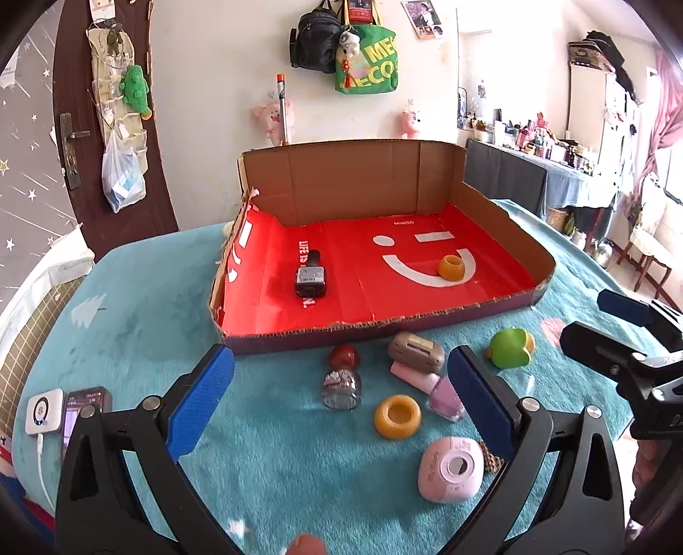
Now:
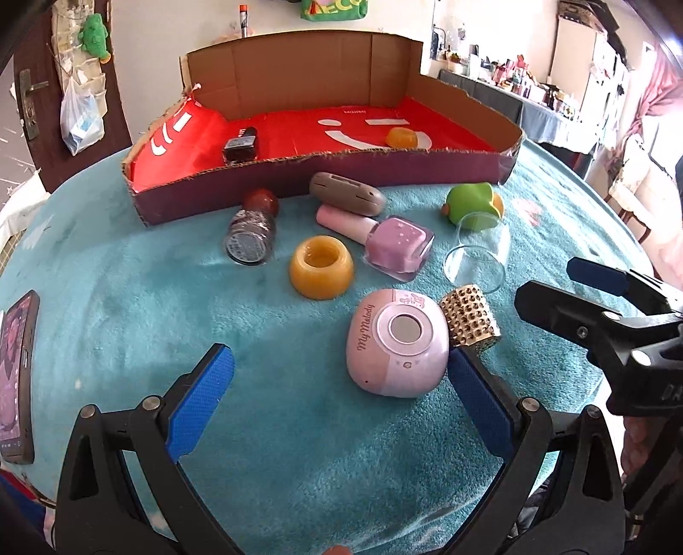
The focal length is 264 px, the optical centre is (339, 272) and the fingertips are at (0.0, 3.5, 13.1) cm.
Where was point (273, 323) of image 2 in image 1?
[364, 459]
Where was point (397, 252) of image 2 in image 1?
[453, 405]
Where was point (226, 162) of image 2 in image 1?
[300, 298]
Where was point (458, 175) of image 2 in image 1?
[499, 309]
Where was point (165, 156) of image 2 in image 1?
[238, 282]
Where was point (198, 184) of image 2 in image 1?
[289, 339]
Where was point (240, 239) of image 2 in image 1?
[336, 398]
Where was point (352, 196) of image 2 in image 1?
[423, 362]
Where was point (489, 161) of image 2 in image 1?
[526, 296]
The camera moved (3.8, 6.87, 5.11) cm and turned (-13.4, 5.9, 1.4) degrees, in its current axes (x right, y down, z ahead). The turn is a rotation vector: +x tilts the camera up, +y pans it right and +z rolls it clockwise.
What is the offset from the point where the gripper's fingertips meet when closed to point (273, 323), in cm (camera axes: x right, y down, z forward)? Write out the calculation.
Match in image 1: (364, 459)
Lens distortion: too large to triangulate
Estimated depth ≈ 13.2 cm
Right of the camera = (x - centre x) · depth / focal length = (273 - 339) · 13.2 / 264 = -3.3 cm
Down from the camera = (y - centre y) · depth / focal length = (323 - 272) · 13.2 / 264 = 2.5 cm
Offset = (right, down, depth) - fingertips = (-3.3, 2.5, 13.2) - (0.0, 3.5, 13.1) = (-3.3, -1.0, 0.1) cm
Between the fingers? maybe
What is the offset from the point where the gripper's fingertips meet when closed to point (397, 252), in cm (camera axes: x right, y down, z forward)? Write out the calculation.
Match in image 1: (453, 405)
Lens distortion: too large to triangulate
Estimated depth ≈ 14.6 cm
Right of the camera = (x - centre x) · depth / focal length = (397 - 339) · 14.6 / 264 = 3.2 cm
Down from the camera = (y - centre y) · depth / focal length = (252 - 272) · 14.6 / 264 = -1.1 cm
Offset = (right, down, depth) - fingertips = (3.2, -1.1, 14.6) - (0.0, 3.5, 13.1) = (3.2, -4.6, 1.5) cm
Between the fingers? no
